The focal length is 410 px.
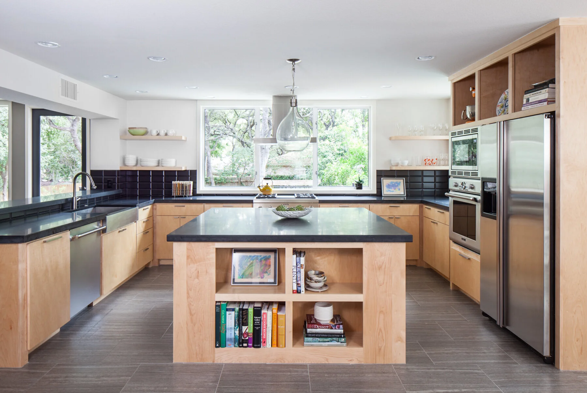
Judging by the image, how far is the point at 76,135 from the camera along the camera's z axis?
6.01 metres

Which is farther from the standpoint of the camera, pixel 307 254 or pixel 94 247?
pixel 94 247

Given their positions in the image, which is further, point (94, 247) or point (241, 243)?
point (94, 247)

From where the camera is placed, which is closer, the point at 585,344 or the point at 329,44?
the point at 585,344

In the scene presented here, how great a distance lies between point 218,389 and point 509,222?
242 centimetres

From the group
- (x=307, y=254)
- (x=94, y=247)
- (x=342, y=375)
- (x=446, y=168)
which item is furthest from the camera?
(x=446, y=168)

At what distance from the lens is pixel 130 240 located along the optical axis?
4.79 meters

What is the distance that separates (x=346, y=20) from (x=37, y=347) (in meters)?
3.25

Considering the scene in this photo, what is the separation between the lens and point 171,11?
274 cm

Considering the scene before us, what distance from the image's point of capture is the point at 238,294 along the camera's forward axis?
273 cm

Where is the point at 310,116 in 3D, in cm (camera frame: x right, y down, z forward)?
(27, -125, 639)

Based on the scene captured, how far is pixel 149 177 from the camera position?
6297 millimetres

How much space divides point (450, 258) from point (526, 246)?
1.64m

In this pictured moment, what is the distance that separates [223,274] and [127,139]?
3.96 m

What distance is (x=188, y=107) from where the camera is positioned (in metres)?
6.32

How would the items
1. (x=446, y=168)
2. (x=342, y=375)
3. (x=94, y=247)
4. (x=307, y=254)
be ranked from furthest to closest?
(x=446, y=168), (x=94, y=247), (x=307, y=254), (x=342, y=375)

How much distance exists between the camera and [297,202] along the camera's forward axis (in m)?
5.50

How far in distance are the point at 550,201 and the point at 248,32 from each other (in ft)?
8.16

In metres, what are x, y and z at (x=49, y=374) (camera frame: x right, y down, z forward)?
(-1.54, 1.12, 2.59)

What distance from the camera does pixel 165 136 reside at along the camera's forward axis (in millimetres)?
6160

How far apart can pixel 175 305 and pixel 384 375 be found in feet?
4.66

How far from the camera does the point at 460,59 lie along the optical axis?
396 centimetres

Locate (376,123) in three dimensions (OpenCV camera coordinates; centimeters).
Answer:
(127, -112, 629)
